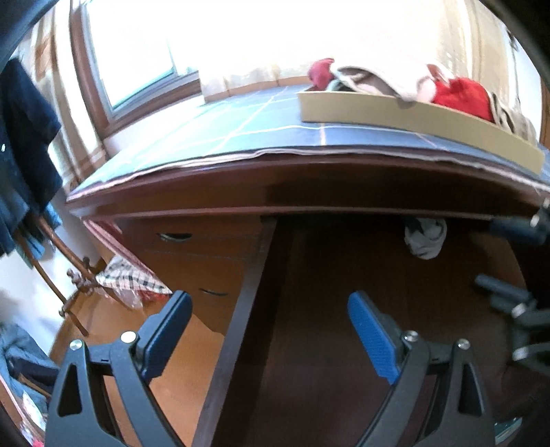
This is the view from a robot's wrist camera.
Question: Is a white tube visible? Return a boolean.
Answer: False

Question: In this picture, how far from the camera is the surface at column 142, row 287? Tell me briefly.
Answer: Looks like 892mm.

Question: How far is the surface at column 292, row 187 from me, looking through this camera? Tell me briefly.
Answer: The depth is 164mm.

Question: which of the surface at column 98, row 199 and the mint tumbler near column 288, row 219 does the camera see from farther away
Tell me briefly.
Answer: I can't spot any mint tumbler.

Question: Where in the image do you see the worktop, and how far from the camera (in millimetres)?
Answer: column 241, row 138, 186mm

